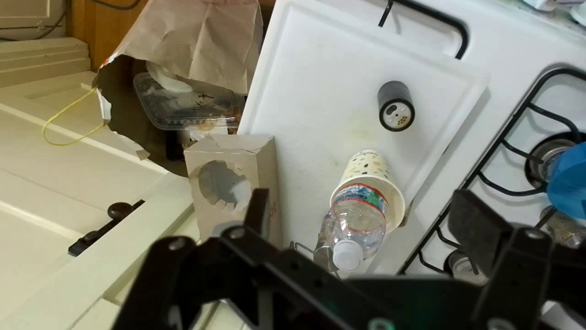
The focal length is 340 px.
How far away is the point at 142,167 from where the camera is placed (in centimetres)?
107.4

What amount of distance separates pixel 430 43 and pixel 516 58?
10.9 cm

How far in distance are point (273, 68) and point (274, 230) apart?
0.801 feet

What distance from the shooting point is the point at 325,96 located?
467 millimetres

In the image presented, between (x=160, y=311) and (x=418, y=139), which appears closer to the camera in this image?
(x=160, y=311)

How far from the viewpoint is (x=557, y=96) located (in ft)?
1.494

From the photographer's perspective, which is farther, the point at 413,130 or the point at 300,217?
the point at 300,217

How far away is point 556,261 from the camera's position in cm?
10.9

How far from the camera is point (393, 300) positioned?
8.7 cm

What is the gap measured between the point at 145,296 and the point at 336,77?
16.08 inches

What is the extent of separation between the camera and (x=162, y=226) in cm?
72.0

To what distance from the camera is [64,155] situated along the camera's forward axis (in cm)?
102.2

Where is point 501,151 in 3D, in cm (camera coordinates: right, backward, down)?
(30.6, -49.9, -2.2)

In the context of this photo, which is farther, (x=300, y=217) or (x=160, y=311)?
(x=300, y=217)

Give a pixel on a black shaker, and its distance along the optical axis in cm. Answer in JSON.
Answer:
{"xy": [396, 107], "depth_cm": 36.4}

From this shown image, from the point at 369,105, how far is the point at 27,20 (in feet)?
5.344

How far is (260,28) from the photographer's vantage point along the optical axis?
823 mm

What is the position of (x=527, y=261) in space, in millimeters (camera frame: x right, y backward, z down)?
(64, -94, 27)
